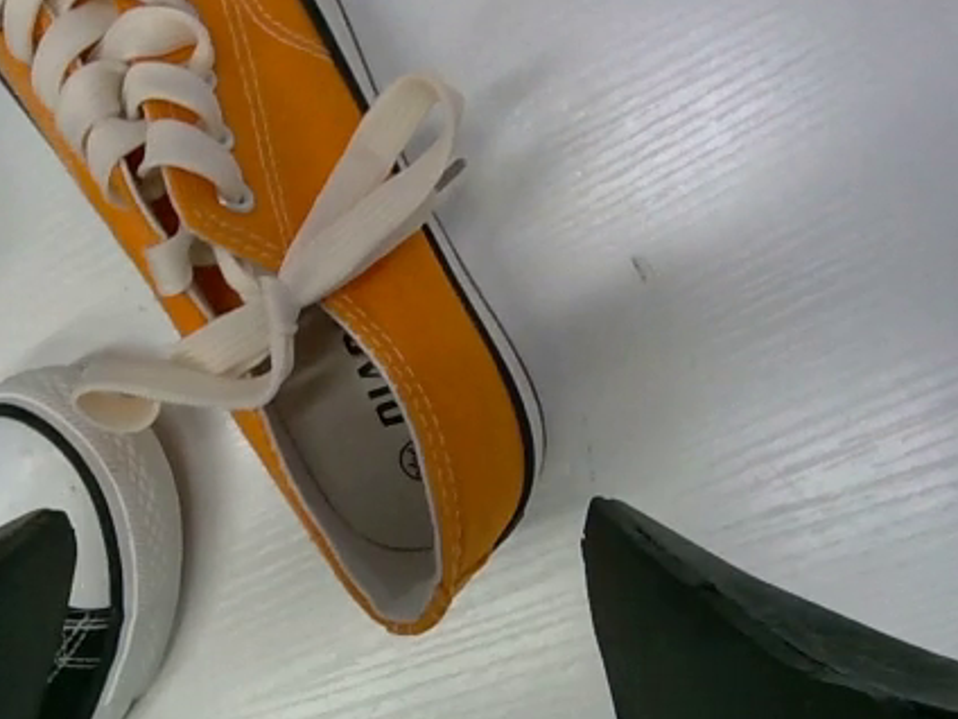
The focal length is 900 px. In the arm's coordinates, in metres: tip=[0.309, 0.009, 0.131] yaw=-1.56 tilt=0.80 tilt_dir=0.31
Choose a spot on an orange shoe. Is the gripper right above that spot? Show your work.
Orange shoe: pixel (150, 1)
Where the gripper would land: (403, 470)
Gap right in the image ≈ -0.058 m
Gap up in the image ≈ 0.107 m
Image right, in the arm's axes = (cos(yaw), sin(yaw)) = (cos(-1.56), sin(-1.56)) = (0.011, -1.000)
Image up, in the arm's axes = (-sin(yaw), cos(yaw)) = (1.000, 0.011)
Move = gap right × image right + gap up × image up = -0.058 × (0.011, -1.000) + 0.107 × (1.000, 0.011) = (0.106, 0.059) m
Target = tip + move = (0.309, 0.009) + (0.106, 0.059) = (0.415, 0.068) m
Length of the move = √(0.106² + 0.059²) = 0.121 m
Lined up (within 0.02 m)? 0.121 ≥ 0.02, so no
